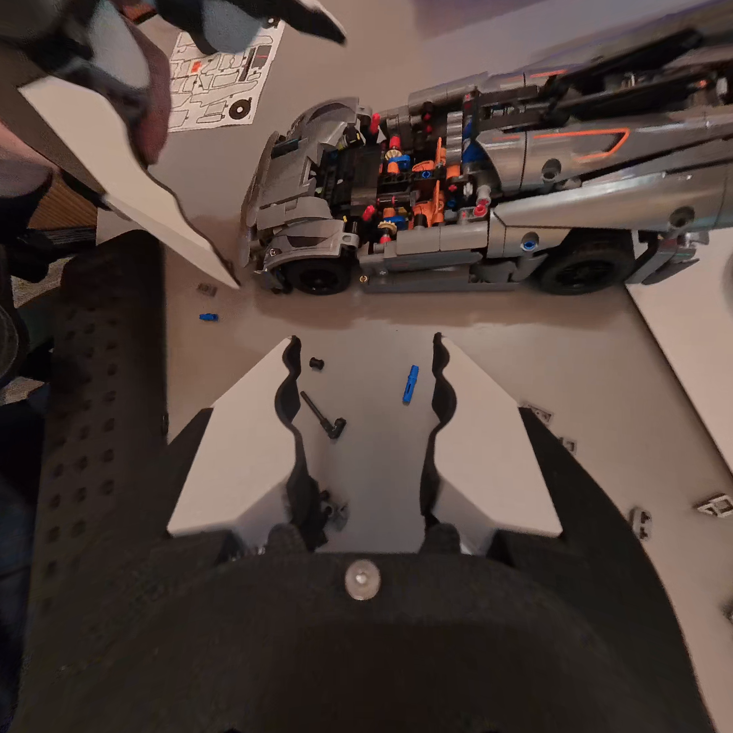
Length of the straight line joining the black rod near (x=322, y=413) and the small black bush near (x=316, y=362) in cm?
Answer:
3.5
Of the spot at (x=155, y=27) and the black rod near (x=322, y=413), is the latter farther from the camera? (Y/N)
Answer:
N
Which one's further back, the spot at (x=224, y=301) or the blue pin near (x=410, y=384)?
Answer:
spot at (x=224, y=301)
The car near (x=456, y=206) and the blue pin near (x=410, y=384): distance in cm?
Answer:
10.7
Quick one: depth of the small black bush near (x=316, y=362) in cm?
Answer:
21.3
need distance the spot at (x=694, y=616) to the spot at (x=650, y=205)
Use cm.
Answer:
18.8
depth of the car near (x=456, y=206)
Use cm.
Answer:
17.6
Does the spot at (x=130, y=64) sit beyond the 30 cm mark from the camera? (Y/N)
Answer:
N
